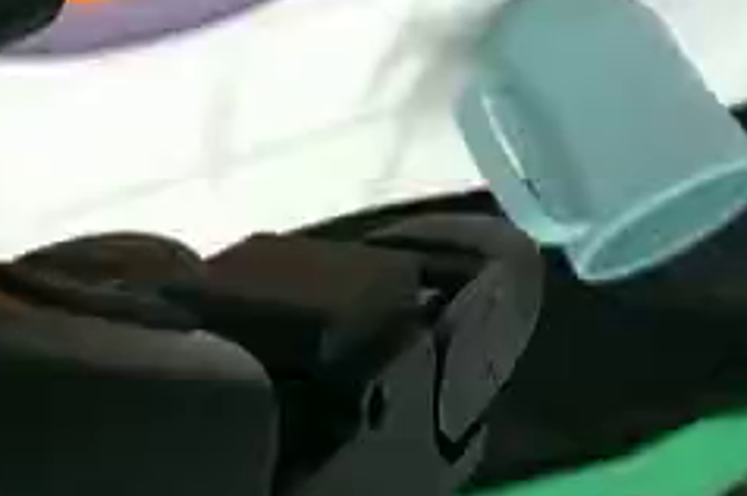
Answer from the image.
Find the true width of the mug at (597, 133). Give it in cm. Roughly 8.7 cm.
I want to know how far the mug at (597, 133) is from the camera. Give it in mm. Around 438 mm.
